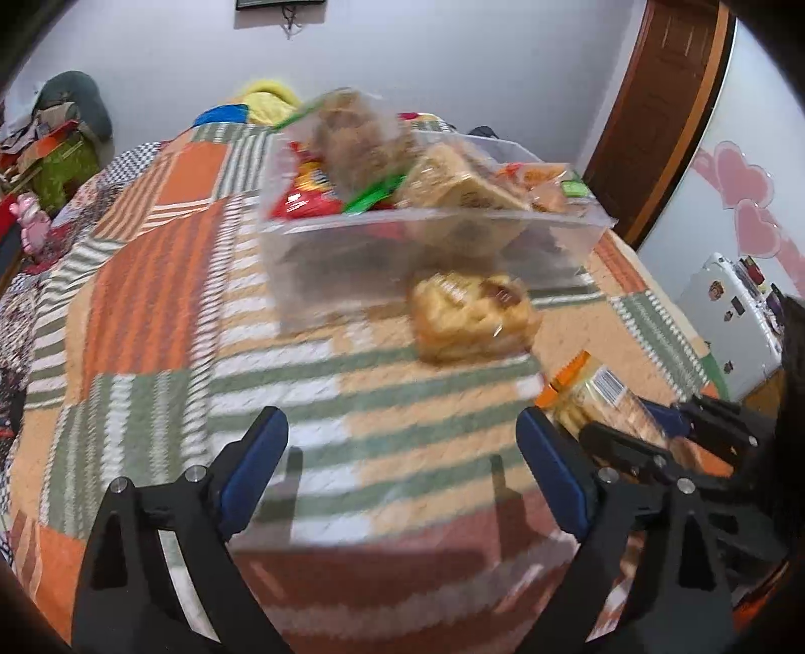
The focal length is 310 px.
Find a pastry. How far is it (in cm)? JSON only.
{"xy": [473, 317], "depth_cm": 16.5}
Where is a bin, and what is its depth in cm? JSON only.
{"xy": [352, 262], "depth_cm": 16.2}
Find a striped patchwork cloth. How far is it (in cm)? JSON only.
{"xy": [151, 282], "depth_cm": 19.4}
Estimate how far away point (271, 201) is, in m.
0.149
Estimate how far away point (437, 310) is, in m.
0.165
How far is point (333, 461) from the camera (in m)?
0.133
